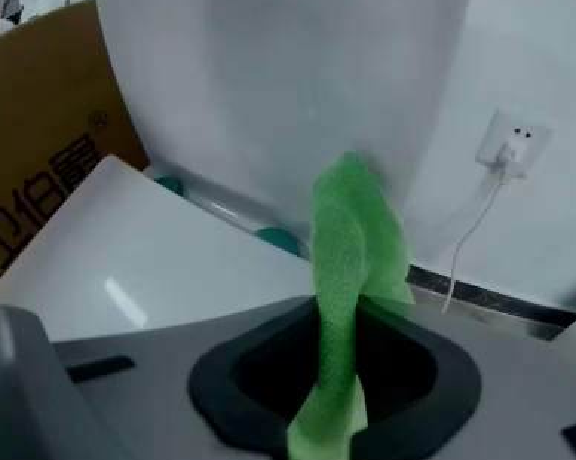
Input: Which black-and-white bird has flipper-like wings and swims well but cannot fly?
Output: A penguin
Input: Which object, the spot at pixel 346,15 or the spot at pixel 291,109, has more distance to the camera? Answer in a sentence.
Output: I'd go with the spot at pixel 291,109.
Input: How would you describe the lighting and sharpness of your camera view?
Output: The view is rather dim with a cool tint, and it looks slightly soft.
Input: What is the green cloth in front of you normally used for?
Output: Cleaning
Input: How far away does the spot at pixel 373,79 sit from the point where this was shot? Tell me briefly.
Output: Roughly 0.077 meters.
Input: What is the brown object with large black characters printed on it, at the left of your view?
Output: Box
